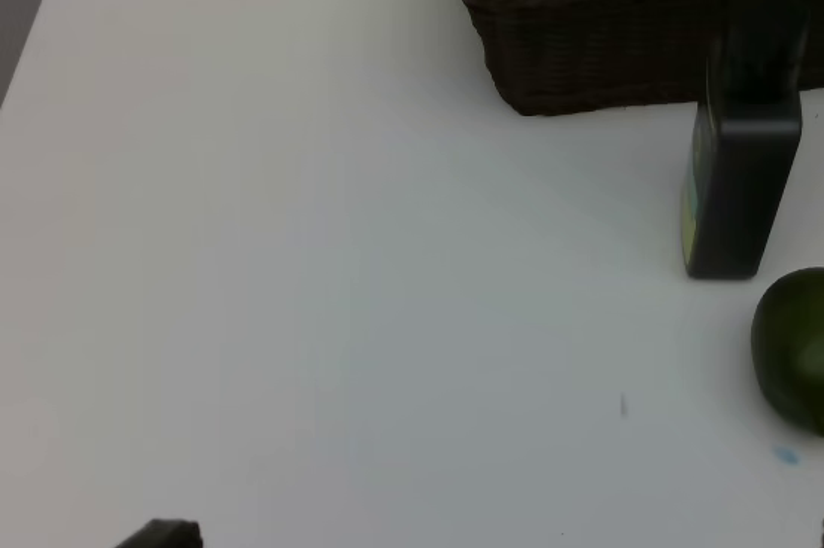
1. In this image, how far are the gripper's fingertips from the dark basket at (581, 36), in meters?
About 0.383 meters from the dark basket at (581, 36).
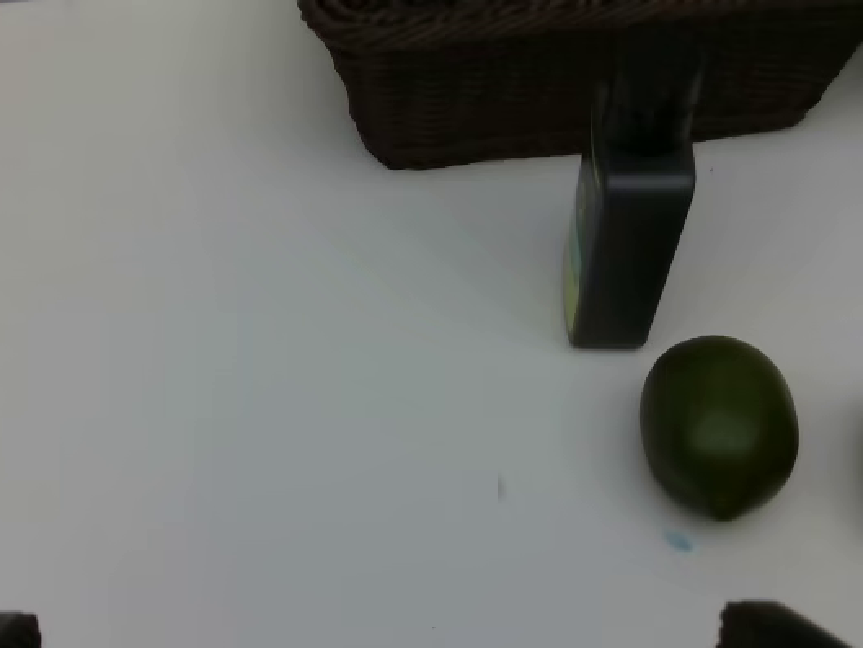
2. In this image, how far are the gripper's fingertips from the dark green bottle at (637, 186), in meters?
About 0.286 meters from the dark green bottle at (637, 186).
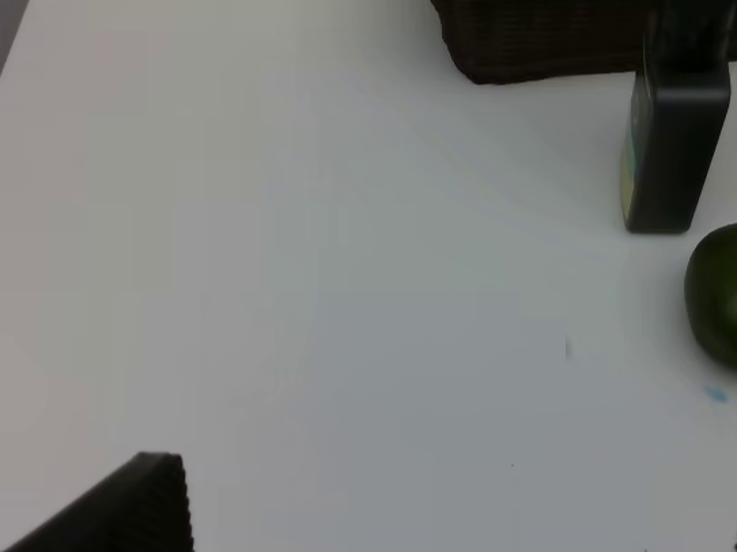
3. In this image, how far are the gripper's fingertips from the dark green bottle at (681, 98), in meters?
About 0.286 meters from the dark green bottle at (681, 98).
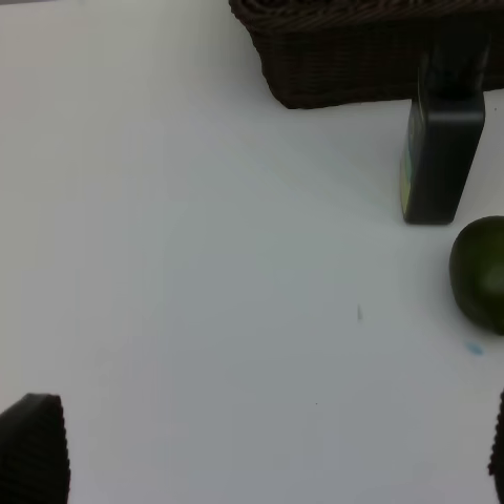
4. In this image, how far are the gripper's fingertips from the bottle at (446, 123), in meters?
About 0.286 meters from the bottle at (446, 123).
